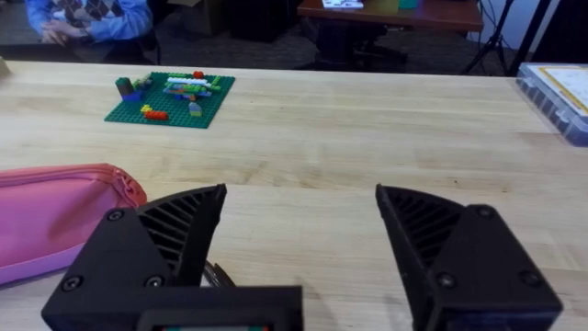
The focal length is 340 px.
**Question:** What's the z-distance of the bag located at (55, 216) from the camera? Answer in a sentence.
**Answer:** The distance from the camera to the bag located at (55, 216) is 0.288 metres.

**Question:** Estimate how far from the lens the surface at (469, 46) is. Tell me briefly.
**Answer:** The depth at the surface at (469, 46) is 2.683 metres.

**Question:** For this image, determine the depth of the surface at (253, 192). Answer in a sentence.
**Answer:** Seen from the camera, the surface at (253, 192) lies at a depth of 0.395 metres.

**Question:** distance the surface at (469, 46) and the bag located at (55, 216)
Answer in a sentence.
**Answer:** The distance from the surface at (469, 46) to the bag located at (55, 216) is 3.027 metres.

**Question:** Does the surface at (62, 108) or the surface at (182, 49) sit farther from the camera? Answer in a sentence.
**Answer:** Between the surface at (62, 108) and the surface at (182, 49), the greater distance from the camera belongs to the surface at (182, 49).

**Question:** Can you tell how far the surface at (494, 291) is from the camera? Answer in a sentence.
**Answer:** The z-distance from the camera to the surface at (494, 291) is 0.101 metres.

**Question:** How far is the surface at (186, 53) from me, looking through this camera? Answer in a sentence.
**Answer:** The z-distance from the camera to the surface at (186, 53) is 2.685 metres.

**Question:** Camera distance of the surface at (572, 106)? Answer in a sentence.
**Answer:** The range from the camera to the surface at (572, 106) is 0.464 metres.

